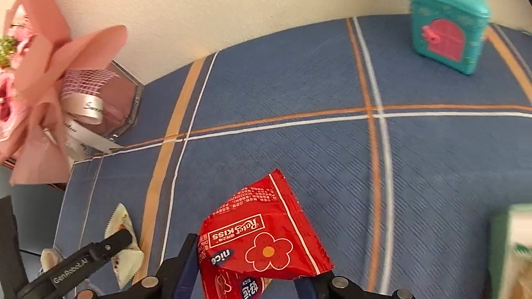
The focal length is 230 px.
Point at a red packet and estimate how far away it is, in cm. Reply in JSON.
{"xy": [259, 238], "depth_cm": 9.5}
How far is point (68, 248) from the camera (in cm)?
33.6
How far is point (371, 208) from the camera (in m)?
0.130
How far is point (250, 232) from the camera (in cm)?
9.8
